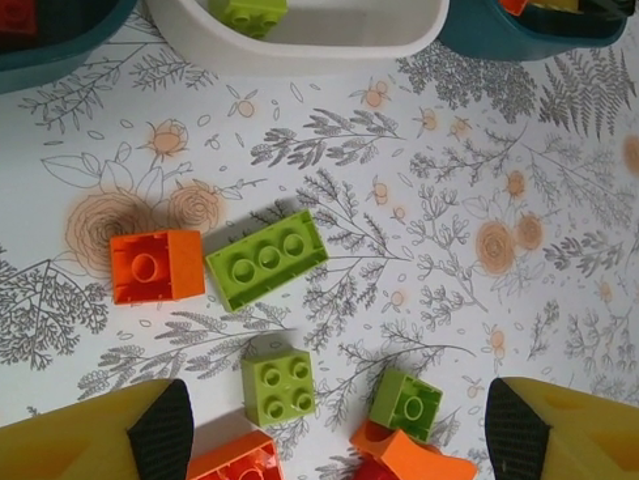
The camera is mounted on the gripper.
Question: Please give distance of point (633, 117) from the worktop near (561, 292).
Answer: Between point (633, 117) and the worktop near (561, 292), the distance is 20.7 centimetres.

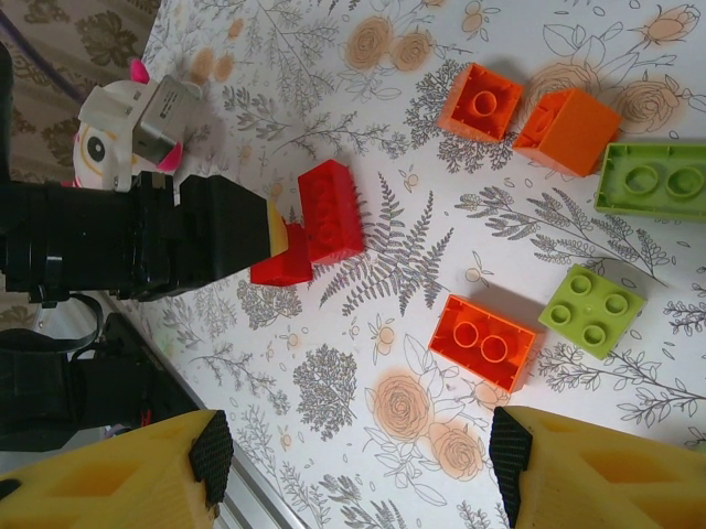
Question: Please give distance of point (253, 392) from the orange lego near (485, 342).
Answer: Between point (253, 392) and the orange lego near (485, 342), the distance is 20.1 centimetres.

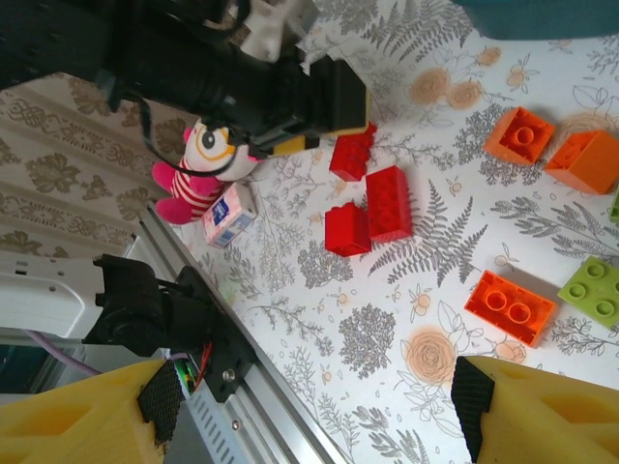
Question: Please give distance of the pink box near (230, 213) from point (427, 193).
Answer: Between the pink box near (230, 213) and point (427, 193), the distance is 24.4 centimetres.

